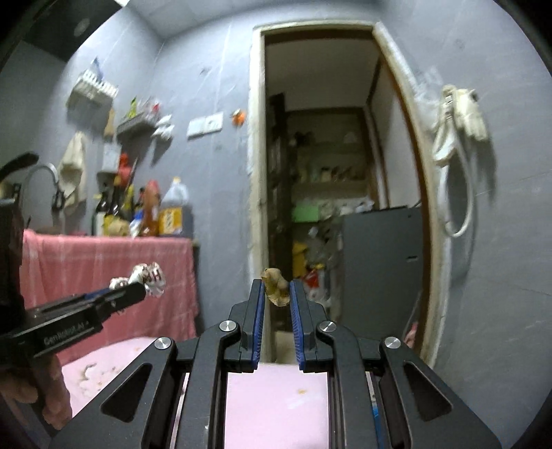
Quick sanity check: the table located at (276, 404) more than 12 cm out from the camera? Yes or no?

yes

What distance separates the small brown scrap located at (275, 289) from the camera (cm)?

11.9 cm

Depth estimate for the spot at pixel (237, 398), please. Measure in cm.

23.7 cm

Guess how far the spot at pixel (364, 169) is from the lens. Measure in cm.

187.1 cm

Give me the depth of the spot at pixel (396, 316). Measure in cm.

95.7 cm

